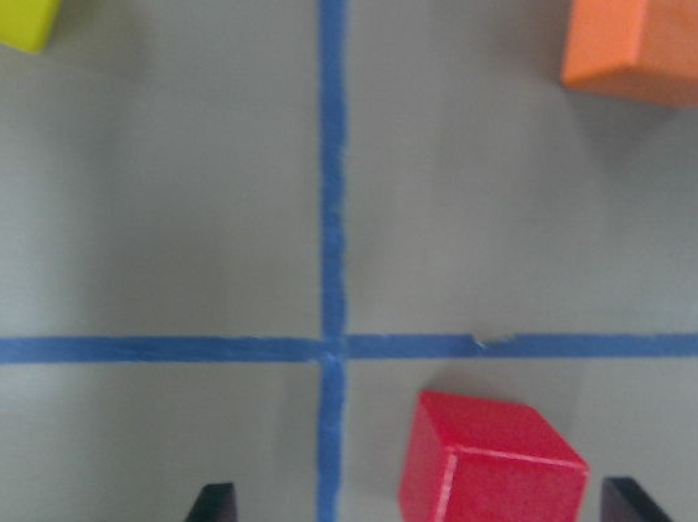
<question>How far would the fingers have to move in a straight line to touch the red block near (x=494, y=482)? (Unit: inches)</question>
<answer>Approximately 1.7 inches.</answer>
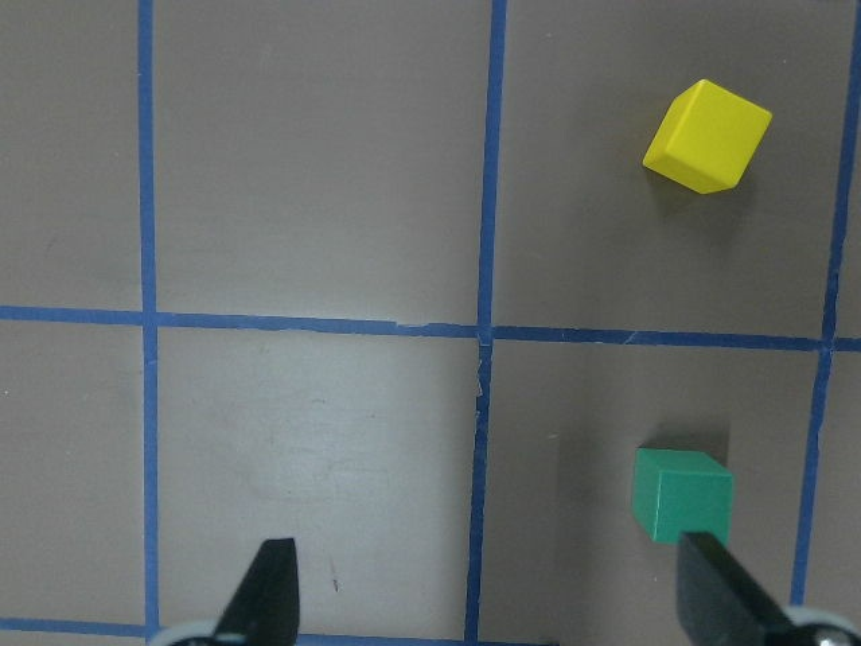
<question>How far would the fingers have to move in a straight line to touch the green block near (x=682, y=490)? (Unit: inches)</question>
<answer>Approximately 11.3 inches.</answer>
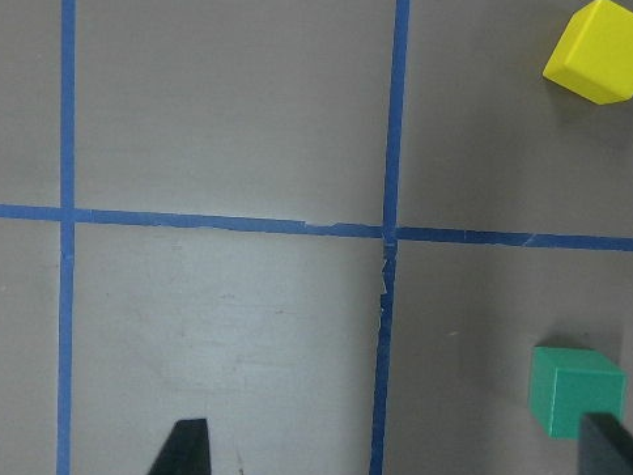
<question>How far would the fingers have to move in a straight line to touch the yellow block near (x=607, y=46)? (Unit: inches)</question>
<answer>Approximately 12.6 inches.</answer>
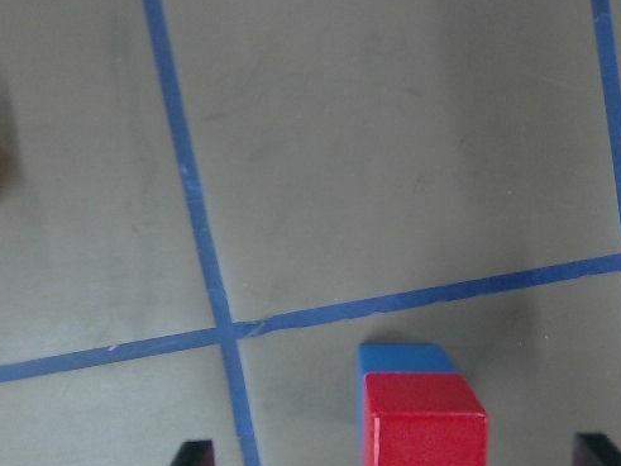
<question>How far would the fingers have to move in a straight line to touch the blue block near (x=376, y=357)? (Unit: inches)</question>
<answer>Approximately 6.2 inches.</answer>
